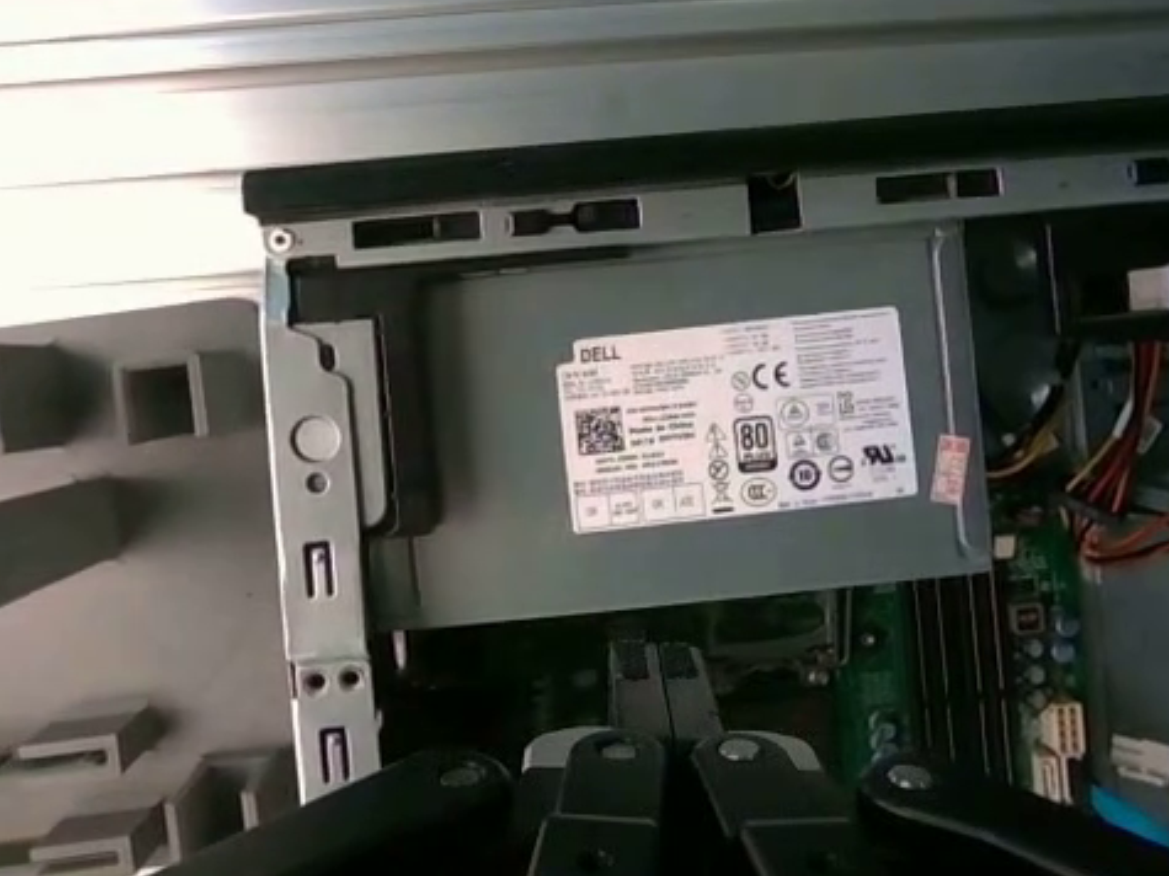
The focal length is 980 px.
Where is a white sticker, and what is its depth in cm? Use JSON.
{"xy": [774, 414], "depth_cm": 21.8}
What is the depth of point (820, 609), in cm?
34.9
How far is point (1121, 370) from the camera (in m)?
0.363
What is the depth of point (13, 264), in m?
0.372
